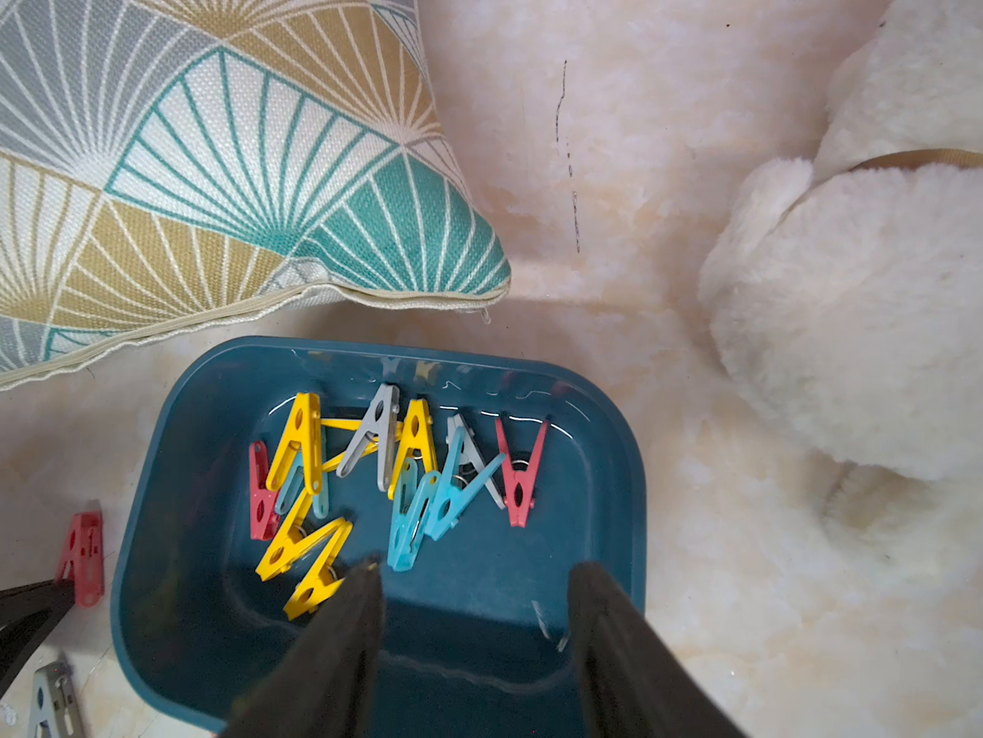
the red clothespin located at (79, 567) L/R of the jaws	left
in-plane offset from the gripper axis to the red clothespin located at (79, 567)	left 26.3 centimeters and down 14.9 centimeters
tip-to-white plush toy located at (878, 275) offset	right 14.1 centimeters, up 4.9 centimeters and forward 8.0 centimeters
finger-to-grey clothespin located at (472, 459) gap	14.4 centimeters
